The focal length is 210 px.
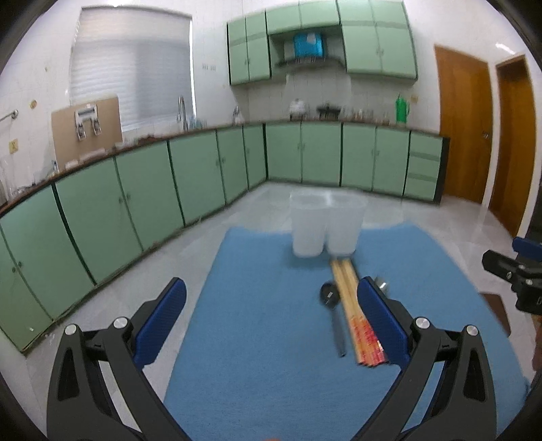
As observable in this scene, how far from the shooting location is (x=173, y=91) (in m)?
1.671

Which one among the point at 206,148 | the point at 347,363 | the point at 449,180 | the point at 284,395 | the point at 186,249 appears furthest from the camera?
the point at 449,180

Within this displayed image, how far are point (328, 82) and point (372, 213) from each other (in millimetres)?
1806

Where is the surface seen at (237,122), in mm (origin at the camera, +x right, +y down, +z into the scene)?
(-475, -1352, 2572)

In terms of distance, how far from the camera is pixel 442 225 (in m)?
1.423

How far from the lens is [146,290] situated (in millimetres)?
1010

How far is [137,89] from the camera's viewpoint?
1.313m

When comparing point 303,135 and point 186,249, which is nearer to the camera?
point 186,249

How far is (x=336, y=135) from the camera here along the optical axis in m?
2.006

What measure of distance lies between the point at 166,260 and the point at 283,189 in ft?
4.979

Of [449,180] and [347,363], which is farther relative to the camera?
[449,180]

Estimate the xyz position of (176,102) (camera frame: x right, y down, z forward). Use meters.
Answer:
(-1.011, -1.256, 1.753)

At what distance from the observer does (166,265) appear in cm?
121.8

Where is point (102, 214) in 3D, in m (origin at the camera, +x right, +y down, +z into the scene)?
(-1.011, -0.043, 0.931)

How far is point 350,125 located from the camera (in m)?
1.887

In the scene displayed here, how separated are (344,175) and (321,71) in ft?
4.796

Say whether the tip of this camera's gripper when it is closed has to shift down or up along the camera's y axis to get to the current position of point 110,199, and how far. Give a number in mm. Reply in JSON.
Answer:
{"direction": "up", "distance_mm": 170}

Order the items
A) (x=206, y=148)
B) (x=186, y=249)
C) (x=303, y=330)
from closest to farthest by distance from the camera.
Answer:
(x=303, y=330), (x=186, y=249), (x=206, y=148)

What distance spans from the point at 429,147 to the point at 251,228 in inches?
75.25

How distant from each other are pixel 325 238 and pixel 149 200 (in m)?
1.263

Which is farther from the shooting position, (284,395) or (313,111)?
(313,111)

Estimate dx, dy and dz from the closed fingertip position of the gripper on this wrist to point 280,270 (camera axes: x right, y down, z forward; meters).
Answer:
(0.017, 0.061, 0.274)

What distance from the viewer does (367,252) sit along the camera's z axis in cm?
43.1

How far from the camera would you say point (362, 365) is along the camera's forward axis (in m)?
0.209

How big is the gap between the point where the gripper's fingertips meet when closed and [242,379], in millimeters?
188

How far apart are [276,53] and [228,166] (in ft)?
5.738

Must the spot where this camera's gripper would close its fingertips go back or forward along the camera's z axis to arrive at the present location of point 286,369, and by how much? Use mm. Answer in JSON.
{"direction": "forward", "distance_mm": 90}
